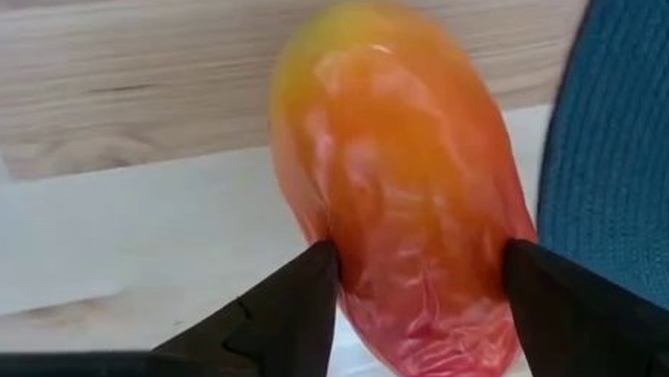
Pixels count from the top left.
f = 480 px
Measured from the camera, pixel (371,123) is 0.098 m away.
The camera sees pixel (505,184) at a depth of 0.103 m.
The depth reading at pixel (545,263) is 0.086 m.
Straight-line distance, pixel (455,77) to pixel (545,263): 0.044 m.
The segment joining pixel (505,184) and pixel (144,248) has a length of 0.104 m.
